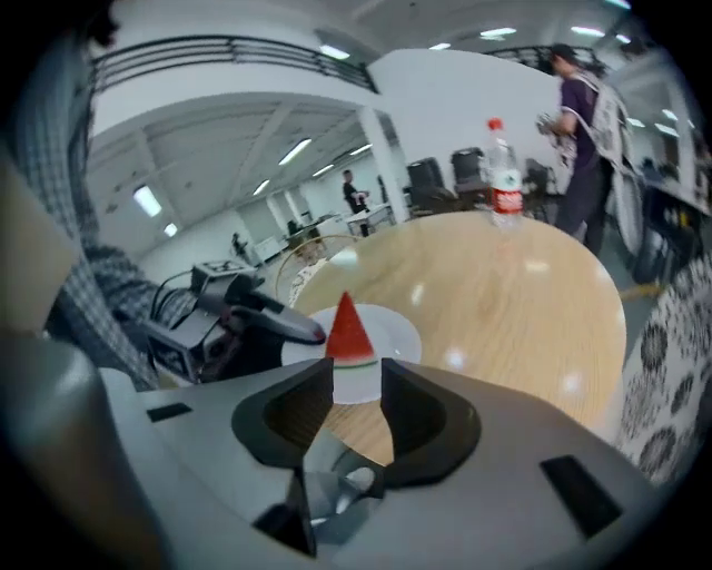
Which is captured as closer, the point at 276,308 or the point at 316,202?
the point at 276,308

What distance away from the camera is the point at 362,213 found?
2.573m

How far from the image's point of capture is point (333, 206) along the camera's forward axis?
4.778m

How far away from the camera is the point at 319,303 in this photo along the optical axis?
0.293 metres

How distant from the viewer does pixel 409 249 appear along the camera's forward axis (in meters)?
0.348

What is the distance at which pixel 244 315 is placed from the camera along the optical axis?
15.1cm

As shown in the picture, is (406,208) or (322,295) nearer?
(322,295)

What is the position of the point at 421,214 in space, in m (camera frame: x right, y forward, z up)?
(1.228, 2.948, 1.216)

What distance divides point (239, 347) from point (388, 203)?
3255 millimetres

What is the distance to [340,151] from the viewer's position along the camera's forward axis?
405.2 centimetres

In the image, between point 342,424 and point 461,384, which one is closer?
point 461,384

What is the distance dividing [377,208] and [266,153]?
8.937 feet

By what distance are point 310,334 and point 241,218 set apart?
5555mm

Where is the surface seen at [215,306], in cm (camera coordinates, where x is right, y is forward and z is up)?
(-13.9, 13.7, -2.8)

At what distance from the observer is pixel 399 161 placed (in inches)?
136.24

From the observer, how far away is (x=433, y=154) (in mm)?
2472

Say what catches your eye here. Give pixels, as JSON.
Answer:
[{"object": "slice", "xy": [348, 332]}, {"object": "plate", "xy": [393, 332]}]
